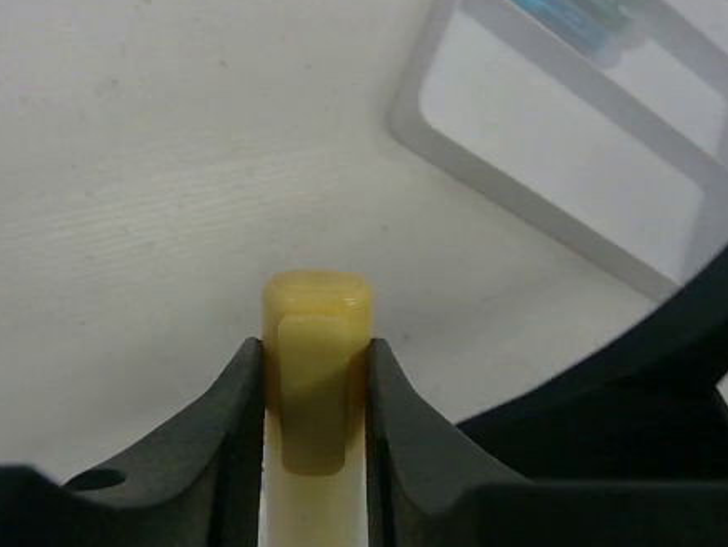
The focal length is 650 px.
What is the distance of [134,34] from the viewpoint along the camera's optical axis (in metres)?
0.327

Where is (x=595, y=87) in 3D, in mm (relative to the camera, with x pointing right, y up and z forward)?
(159, 127, 448)

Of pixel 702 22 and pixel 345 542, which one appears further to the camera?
pixel 702 22

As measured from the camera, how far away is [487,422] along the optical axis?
7.67 inches

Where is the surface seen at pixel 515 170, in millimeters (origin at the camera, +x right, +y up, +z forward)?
(98, 66, 424)

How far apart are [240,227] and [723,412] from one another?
0.240 m

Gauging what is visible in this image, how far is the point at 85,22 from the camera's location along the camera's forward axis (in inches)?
12.49

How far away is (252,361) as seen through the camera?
129mm

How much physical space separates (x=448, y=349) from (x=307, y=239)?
111 mm

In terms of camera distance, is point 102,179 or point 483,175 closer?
point 102,179

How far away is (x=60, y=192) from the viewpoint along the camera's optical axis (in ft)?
1.011

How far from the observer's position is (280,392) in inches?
5.40

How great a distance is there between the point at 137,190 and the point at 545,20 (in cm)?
29.1

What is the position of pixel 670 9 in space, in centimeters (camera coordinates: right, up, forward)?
(21.4, 18.5, 45.7)

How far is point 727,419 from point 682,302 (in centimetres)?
3.7

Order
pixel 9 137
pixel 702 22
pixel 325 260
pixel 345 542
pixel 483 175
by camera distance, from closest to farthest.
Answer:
pixel 345 542 < pixel 9 137 < pixel 325 260 < pixel 483 175 < pixel 702 22

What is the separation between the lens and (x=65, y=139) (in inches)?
12.23

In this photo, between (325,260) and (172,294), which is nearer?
(172,294)

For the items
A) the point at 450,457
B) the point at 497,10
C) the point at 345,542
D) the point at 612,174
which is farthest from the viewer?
the point at 612,174

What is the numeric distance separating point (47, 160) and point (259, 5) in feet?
0.466

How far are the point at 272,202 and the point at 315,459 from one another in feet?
0.741

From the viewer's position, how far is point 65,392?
0.304 metres

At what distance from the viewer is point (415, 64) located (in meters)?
0.383
